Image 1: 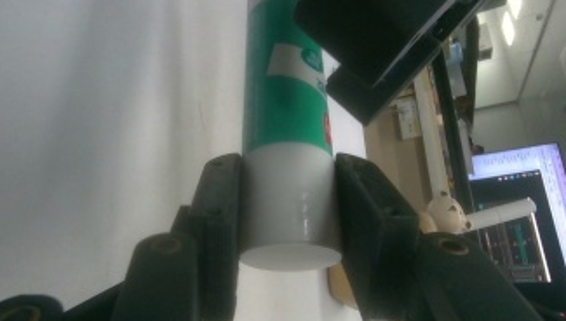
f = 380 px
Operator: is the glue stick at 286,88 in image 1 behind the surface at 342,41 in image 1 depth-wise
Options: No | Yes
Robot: Yes
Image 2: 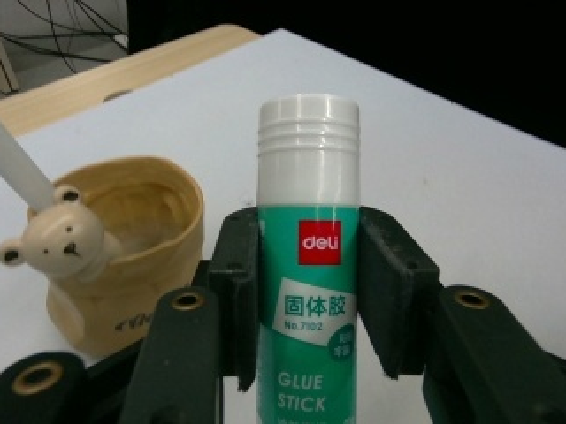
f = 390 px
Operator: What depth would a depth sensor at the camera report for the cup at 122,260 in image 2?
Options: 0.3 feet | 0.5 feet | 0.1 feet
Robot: 0.5 feet
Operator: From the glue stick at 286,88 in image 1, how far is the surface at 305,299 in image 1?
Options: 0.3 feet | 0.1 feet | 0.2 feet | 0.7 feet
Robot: 0.7 feet
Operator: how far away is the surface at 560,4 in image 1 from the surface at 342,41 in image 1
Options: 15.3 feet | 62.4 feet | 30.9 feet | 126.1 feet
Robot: 15.3 feet
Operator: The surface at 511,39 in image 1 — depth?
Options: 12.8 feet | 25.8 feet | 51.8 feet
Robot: 12.8 feet
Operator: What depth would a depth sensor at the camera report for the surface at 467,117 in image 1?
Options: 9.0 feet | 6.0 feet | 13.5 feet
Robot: 13.5 feet
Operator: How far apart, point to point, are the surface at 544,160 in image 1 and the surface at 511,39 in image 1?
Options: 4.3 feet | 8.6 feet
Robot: 4.3 feet
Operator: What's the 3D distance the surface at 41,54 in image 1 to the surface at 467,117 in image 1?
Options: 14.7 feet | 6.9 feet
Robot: 14.7 feet
